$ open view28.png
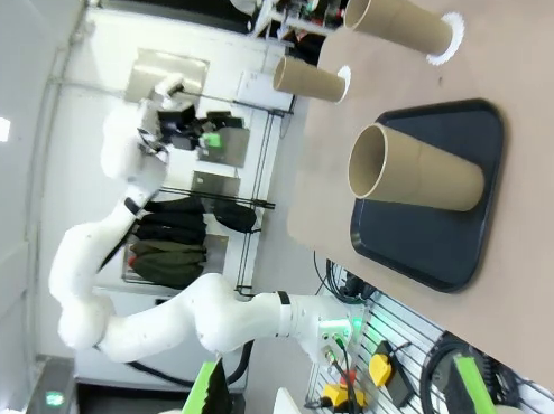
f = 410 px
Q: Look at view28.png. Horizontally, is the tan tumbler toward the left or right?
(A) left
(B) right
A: (B) right
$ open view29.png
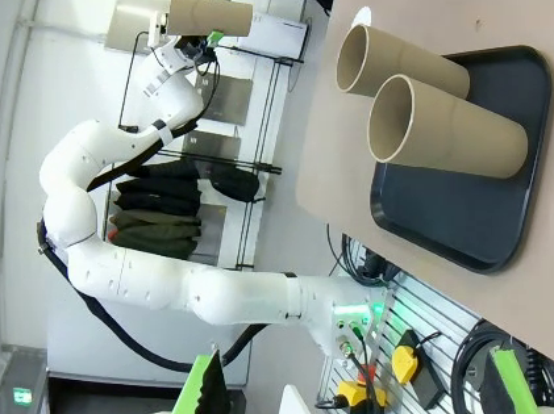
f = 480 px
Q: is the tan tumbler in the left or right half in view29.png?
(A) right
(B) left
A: (A) right
